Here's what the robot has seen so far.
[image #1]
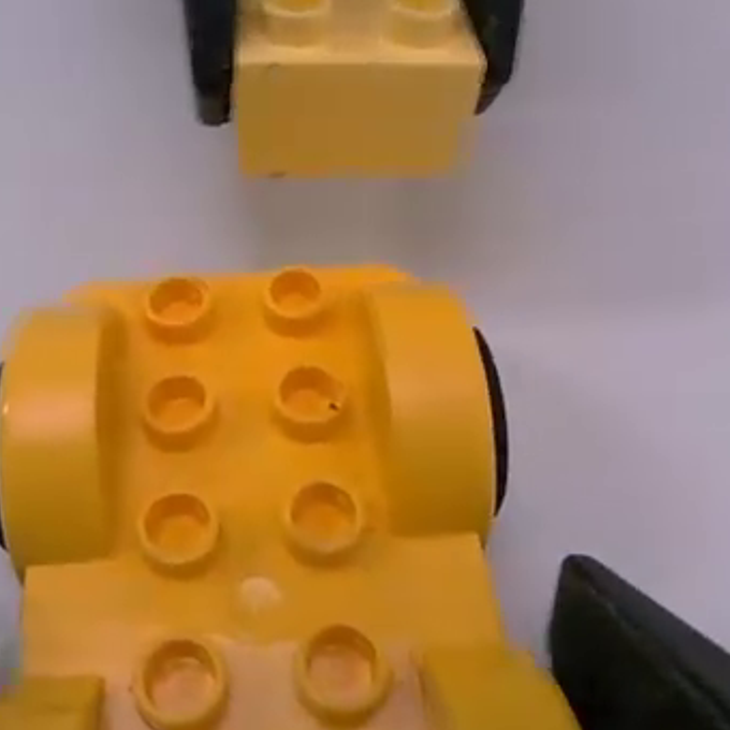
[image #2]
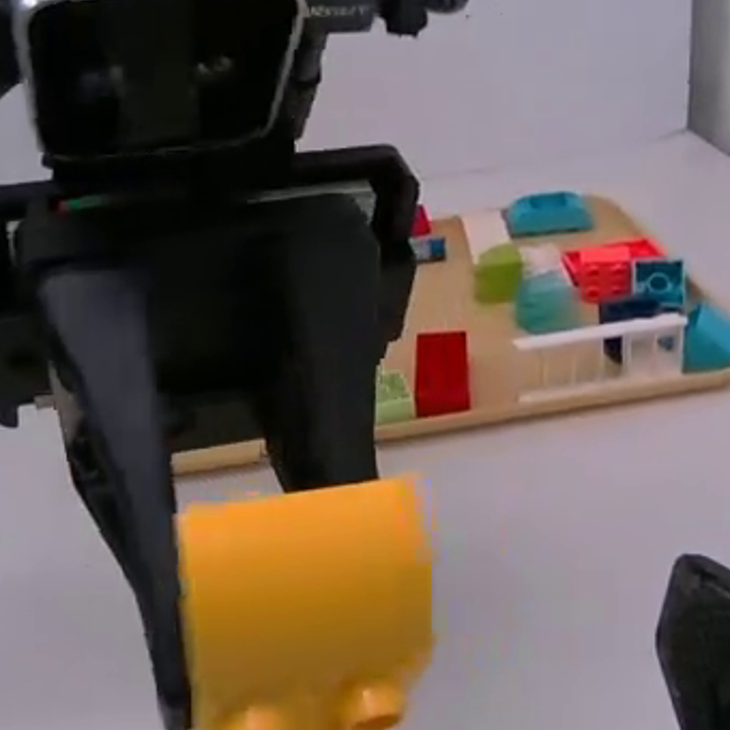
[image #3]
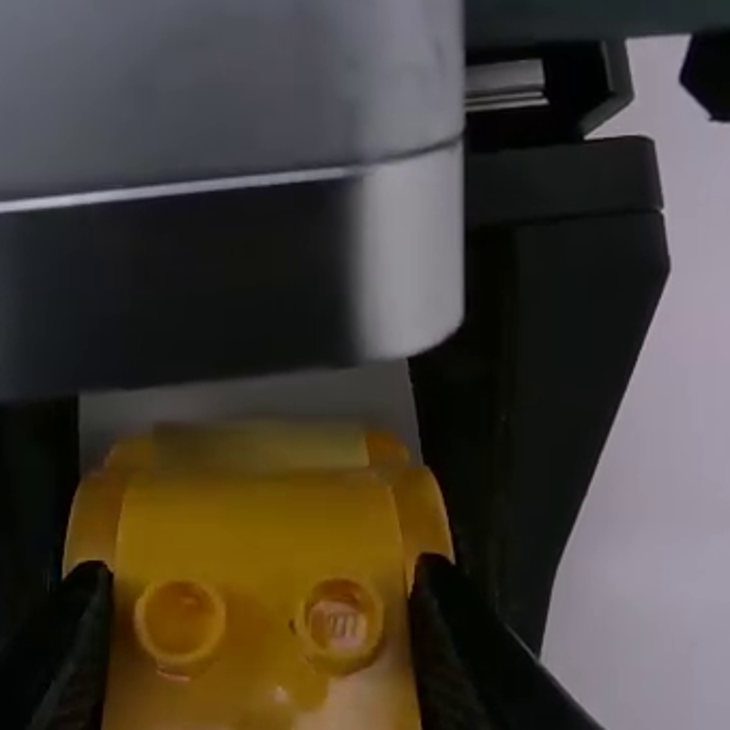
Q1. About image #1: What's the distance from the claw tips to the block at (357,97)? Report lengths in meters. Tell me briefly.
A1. I'd put it at 0.064 metres.

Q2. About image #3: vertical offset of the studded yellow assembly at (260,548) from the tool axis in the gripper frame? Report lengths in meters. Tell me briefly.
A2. Shift 0.008 metres up to line up.

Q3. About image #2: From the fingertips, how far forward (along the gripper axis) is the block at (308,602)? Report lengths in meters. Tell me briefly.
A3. Something like 0.008 metres.

